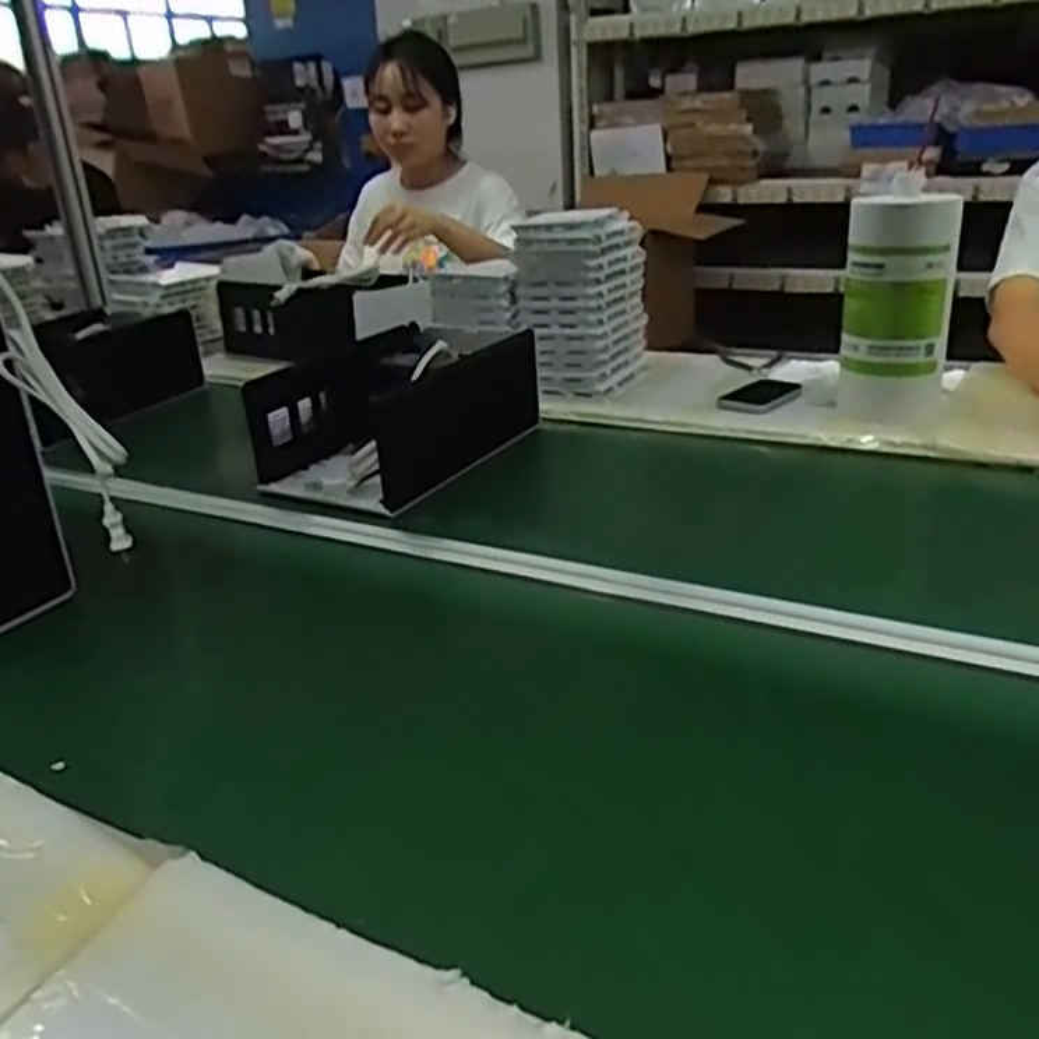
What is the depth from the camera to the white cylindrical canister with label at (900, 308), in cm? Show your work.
Opposite edges: (908, 195), (888, 421)
Actual span parallel to the image plane ≈ 27.7 cm
Span in the image = √((908 - 888)² + (421 - 195)²) = 227 px
Focal length ≈ 940 px
Depth = focal length × actual span / span in the image = 940 × 27.7 / 227 = 114.7 cm
